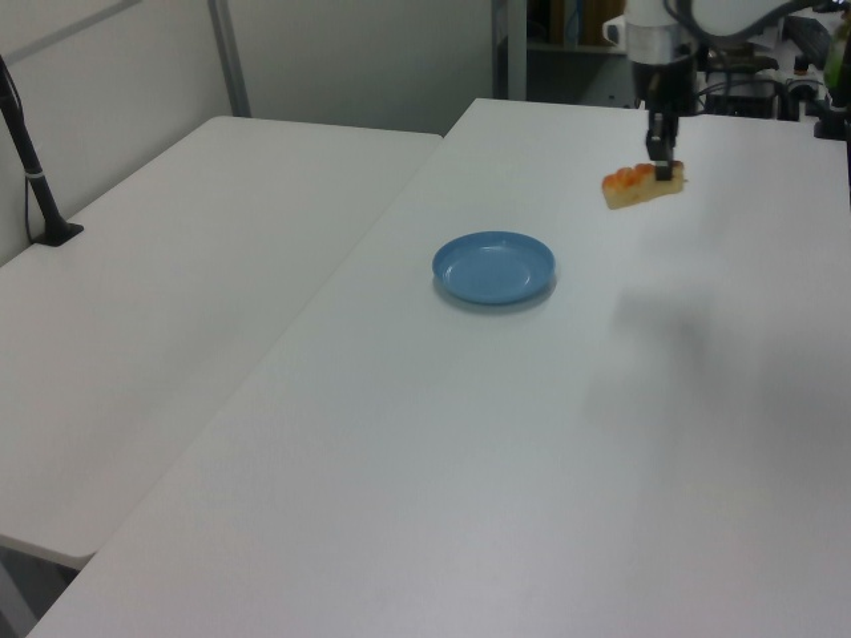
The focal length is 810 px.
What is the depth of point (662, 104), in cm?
102.7
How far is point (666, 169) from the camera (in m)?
1.107
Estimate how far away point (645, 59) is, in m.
0.992
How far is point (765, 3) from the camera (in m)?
0.824
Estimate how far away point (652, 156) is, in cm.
107.5
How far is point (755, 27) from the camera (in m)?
0.846
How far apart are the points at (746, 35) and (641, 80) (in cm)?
17.8
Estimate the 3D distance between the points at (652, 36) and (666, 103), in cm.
9.3
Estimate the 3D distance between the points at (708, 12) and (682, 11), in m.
0.036
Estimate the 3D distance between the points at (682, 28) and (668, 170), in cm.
21.1
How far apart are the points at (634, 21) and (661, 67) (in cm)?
8.5
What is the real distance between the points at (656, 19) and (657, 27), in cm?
1.0
